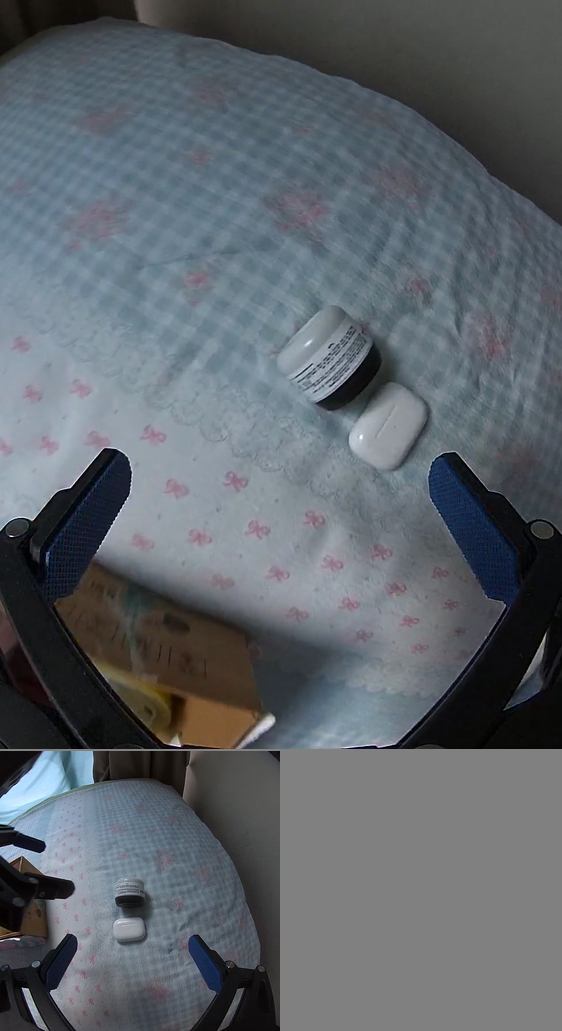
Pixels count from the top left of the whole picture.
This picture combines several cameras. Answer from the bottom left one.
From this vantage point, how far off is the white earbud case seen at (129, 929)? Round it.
approximately 23 centimeters
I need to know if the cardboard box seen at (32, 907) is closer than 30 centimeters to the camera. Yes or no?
yes
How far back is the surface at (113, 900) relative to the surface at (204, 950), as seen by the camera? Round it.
approximately 18 centimeters
